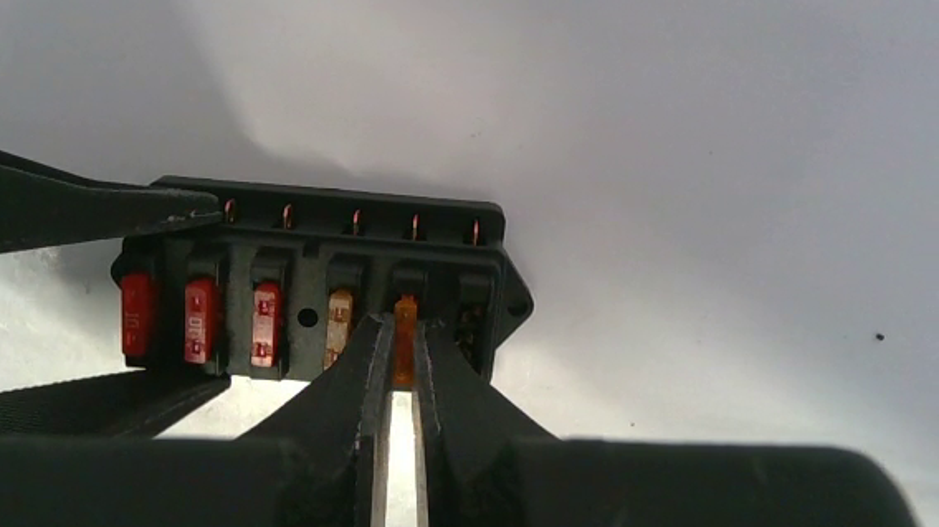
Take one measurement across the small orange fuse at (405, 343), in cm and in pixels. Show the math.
Actual size ≈ 2.1 cm
Edges: (405, 294), (405, 387)
Size in pixels = 387 - 294 = 93 px
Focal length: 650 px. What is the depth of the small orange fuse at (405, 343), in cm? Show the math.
Distance from the camera = focal length × actual size / size in pixels = 650 × 2.1 / 93 = 14.7 cm
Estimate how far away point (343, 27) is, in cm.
16.2
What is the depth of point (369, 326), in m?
0.134
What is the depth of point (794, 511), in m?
0.031
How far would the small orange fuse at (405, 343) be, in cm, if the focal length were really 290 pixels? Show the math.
Distance from the camera = focal length × actual size / size in pixels = 290 × 2.1 / 93 = 6.5 cm
